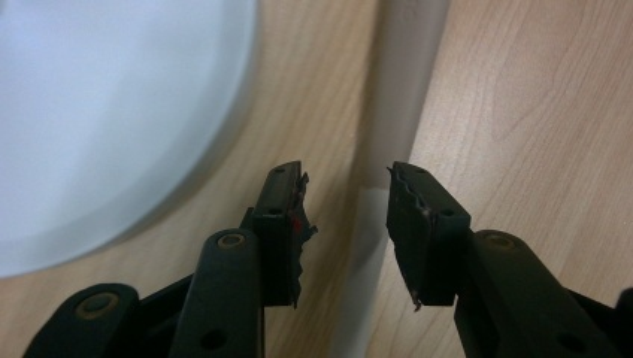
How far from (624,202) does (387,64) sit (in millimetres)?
114

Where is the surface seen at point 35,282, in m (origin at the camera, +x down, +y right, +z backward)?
(0.042, -0.114, -0.131)

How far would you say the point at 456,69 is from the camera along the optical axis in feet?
0.441

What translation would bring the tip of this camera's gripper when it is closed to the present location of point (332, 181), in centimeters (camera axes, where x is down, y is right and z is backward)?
(-0.7, -0.3, -1.9)

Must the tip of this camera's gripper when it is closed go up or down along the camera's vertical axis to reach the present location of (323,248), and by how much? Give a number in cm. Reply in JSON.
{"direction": "down", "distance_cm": 2.1}

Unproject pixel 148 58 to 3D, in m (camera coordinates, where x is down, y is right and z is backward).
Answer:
(-0.046, -0.065, -0.124)

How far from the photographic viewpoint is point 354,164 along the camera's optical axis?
0.133 m

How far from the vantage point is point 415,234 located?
80mm

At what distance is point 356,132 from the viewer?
5.25 inches

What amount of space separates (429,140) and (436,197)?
0.199 feet

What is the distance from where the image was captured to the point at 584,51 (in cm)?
13.5

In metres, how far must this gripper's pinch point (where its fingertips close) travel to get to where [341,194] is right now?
0.019

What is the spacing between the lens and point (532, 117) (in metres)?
0.134

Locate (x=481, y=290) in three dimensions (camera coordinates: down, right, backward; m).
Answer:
(0.021, 0.031, -0.060)

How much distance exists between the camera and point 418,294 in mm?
77

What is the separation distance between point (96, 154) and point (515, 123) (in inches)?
6.59

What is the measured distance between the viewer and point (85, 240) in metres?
0.119

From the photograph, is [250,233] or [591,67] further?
[591,67]

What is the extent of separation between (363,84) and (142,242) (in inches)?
4.38

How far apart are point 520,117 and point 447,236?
0.302 feet

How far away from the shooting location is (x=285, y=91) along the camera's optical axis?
13.4 centimetres

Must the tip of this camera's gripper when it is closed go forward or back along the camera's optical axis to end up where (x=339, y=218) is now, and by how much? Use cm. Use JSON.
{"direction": "forward", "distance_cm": 1.9}

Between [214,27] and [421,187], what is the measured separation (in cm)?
9.8
